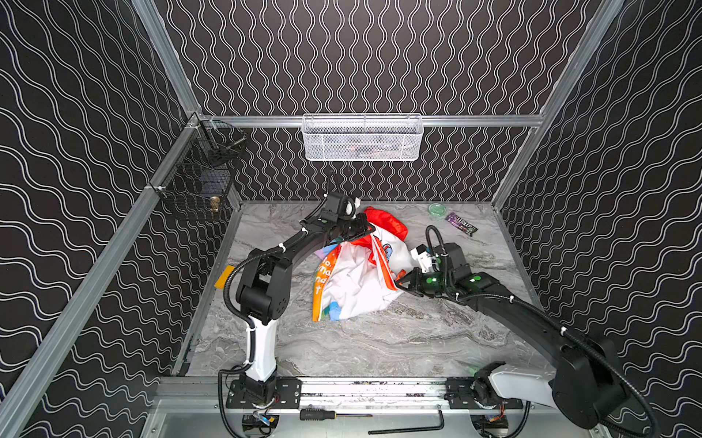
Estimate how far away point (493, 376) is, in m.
0.64
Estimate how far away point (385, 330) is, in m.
0.87
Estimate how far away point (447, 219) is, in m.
1.15
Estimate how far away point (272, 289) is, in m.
0.53
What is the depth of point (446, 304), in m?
0.93
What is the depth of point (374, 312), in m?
0.91
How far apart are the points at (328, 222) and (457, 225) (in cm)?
63.5
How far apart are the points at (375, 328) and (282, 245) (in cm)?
46.5
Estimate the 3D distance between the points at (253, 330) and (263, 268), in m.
0.13
